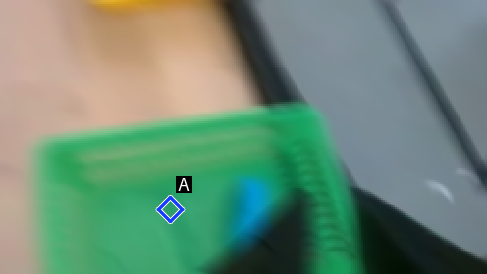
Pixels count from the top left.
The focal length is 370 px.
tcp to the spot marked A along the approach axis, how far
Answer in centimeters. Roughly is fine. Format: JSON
{"result_cm": 10}
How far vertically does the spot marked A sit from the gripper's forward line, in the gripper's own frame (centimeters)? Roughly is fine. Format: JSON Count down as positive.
{"down_cm": 6}
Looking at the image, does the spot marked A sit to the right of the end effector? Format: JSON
{"result": false}
